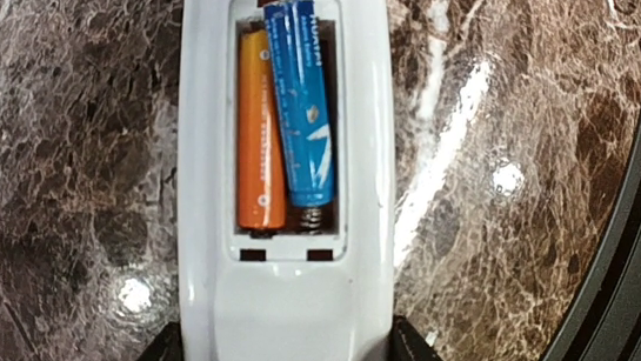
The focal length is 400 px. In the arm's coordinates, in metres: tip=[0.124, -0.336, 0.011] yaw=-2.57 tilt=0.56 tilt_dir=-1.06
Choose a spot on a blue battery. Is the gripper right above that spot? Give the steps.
Blue battery: at (291, 18)
Spot straight below the gripper: (286, 340)
Offset right in the picture ≈ 0.001 m
Offset up in the picture ≈ 0.072 m
Picture right, in the arm's axes = (cos(yaw), sin(yaw)) = (cos(-2.57), sin(-2.57)) = (-0.841, -0.541)
Picture up, in the arm's axes = (-sin(yaw), cos(yaw)) = (0.541, -0.841)
Move = offset right × picture right + offset up × picture up = 0.001 × (-0.841, -0.541) + 0.072 × (0.541, -0.841) = (0.038, -0.061) m
New position = tip + move = (0.124, -0.336) + (0.038, -0.061) = (0.162, -0.397) m
Distance to move = √(0.038² + (-0.061)²) = 0.072 m
Lined up (within 0.02 m)? 0.072 ≥ 0.02, so no
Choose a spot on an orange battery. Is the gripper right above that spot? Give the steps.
Orange battery: at (261, 200)
Spot straight below the gripper: (286, 340)
Offset right in the picture ≈ -0.005 m
Offset up in the picture ≈ 0.037 m
Picture right, in the arm's axes = (cos(yaw), sin(yaw)) = (cos(-2.57), sin(-2.57)) = (-0.841, -0.541)
Picture up, in the arm's axes = (-sin(yaw), cos(yaw)) = (0.541, -0.841)
Move = offset right × picture right + offset up × picture up = -0.005 × (-0.841, -0.541) + 0.037 × (0.541, -0.841) = (0.024, -0.028) m
New position = tip + move = (0.124, -0.336) + (0.024, -0.028) = (0.148, -0.364) m
Distance to move = √(0.024² + (-0.028)²) = 0.037 m
Lined up (within 0.02 m)? 0.037 ≥ 0.02, so no
